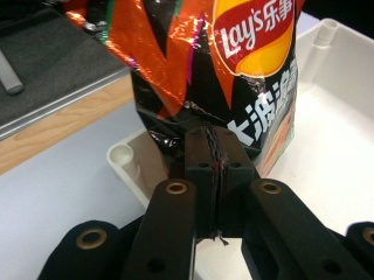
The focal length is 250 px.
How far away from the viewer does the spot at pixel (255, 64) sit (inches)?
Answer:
Somewhere near 5.4 inches.
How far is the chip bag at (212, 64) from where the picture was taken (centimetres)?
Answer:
10.9 centimetres.
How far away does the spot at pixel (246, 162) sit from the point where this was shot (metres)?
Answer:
About 0.086 metres.
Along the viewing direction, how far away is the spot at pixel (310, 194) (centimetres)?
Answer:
Around 25.6 centimetres.
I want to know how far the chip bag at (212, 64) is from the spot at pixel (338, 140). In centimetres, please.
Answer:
My estimate is 25.1 centimetres.
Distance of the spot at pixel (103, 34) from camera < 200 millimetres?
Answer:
yes
